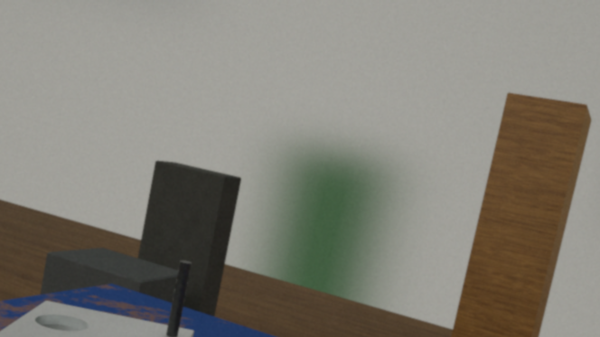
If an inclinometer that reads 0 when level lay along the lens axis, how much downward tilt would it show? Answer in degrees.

2°

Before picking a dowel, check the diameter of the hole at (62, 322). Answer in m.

0.03 m

